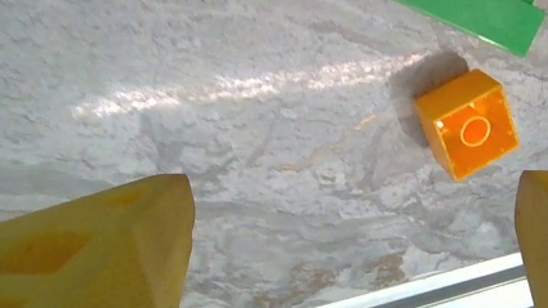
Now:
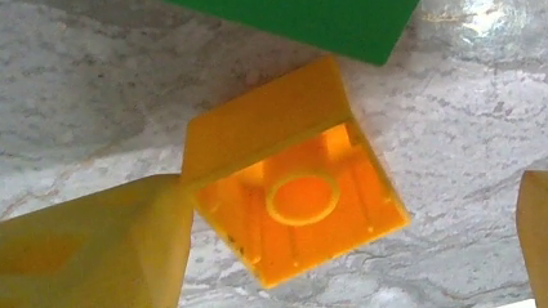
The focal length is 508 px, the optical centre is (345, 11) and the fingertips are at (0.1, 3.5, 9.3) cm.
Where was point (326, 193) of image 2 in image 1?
[485, 129]
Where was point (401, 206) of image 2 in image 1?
[516, 136]
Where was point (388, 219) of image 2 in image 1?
[509, 143]
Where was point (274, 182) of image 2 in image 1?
[463, 122]
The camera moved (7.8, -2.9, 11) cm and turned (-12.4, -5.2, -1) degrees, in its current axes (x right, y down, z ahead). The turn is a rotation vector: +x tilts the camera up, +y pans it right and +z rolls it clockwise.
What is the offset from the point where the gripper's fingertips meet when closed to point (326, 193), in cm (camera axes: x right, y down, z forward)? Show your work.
Match in image 1: (485, 129)
Lens distortion: small
Without the rotation = (485, 129) rotated by (12.4, 5.2, 1) degrees = (530, 22)
Disparity in x = 530 - 326 = 204 px
Pixels from centre = 530 - 345 = 185 px
Depth = (focal length * move right - pixels from centre * move ahead) / disparity = (508 * 7.8 - 185 * 11) / 204 = (3962.4 - 2035) / 204 = 1927.4 / 204 = 9.4 cm
Right of the camera = (x - centre x) * depth / focal length = (326 - 345) * 9.4 / 508 = -0.4 cm
Down from the camera = (y - centre y) * depth / focal length = (193 - 11) * 9.4 / 508 = 3.4 cm
Offset = (right, down, depth) - fingertips = (-0.4, 3.4, 9.4) - (0.1, 3.5, 9.3) = (-0.5, -0.1, 0.1) cm
Between the fingers? yes
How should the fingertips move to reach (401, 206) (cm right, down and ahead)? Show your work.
Match in image 1: (516, 136)
Lens distortion: small
Without the rotation = (516, 136) rotated by (12.4, 5.2, 1) degrees = (562, 29)
Disparity in y = 29 - 206 = -177 px
Pixels from centre = 29 - 11 = 18 px
Depth = (focal length * move down - pixels from centre * move ahead) / disparity = (508 * (-2.9) - 18 * 11) / (-177) = (-1473.2 - 198) / (-177) = -1671.2 / (-177) = 9.4 cm
Right of the camera = (x - centre x) * depth / focal length = (401 - 345) * 9.4 / 508 = 1.0 cm
Down from the camera = (y - centre y) * depth / focal length = (206 - 11) * 9.4 / 508 = 3.6 cm
Offset = (right, down, depth) - fingertips = (1.0, 3.6, 9.4) - (0.1, 3.5, 9.3) = (0.9, 0.1, 0.1) cm
Between the fingers? yes
